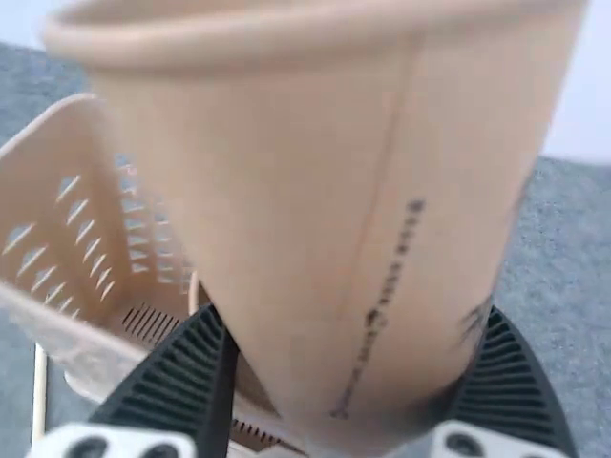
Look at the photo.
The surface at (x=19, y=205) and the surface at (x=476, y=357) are 0.17 metres apart.
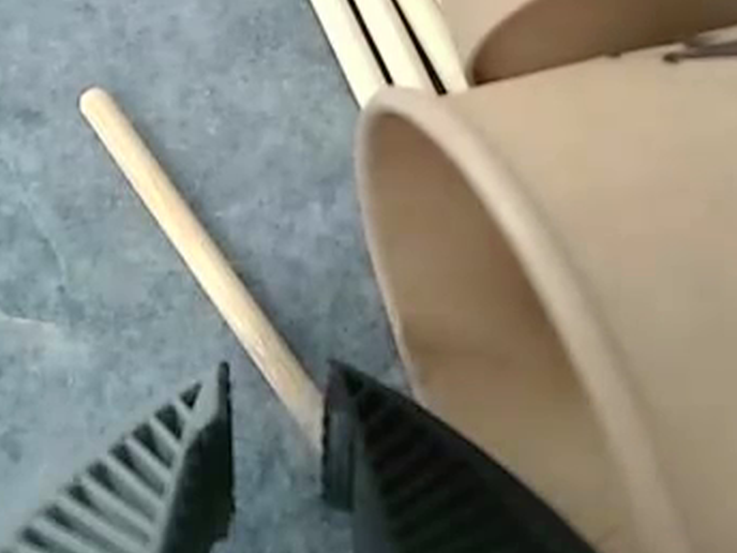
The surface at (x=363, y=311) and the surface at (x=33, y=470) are 0.06 metres apart.
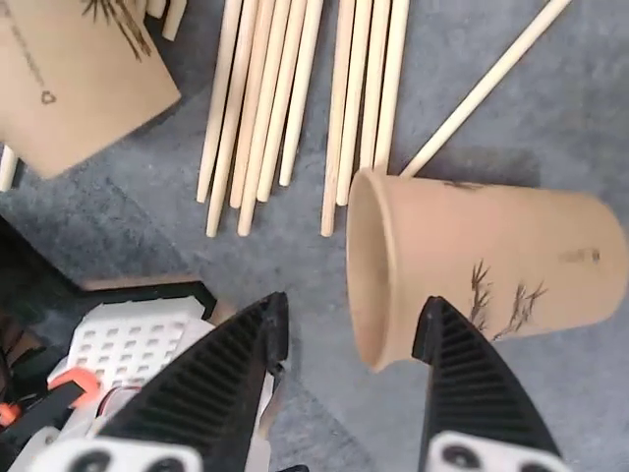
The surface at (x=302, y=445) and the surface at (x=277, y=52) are 0.21 metres apart.
